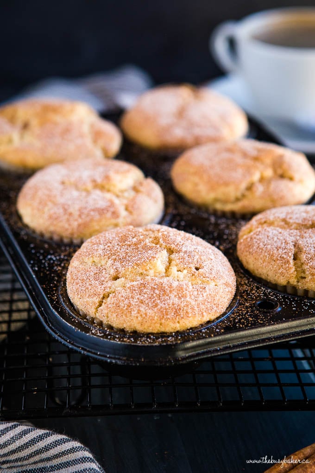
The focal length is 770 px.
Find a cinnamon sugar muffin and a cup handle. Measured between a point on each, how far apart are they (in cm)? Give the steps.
Cinnamon sugar muffin: at (150, 279), depth ~ 38.7 cm
Cup handle: at (224, 46), depth ~ 60.1 cm
Gap across the image ~ 18.0 cm
Depth gap = 60.1 - 38.7 = 21.4 cm
Total distance = sqrt(gap across the image**2 + depth gap**2) = sqrt(18.0**2 + 21.4**2) = 28.0 cm
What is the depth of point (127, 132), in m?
0.55
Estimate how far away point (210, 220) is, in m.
0.45
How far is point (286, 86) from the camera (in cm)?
55.0
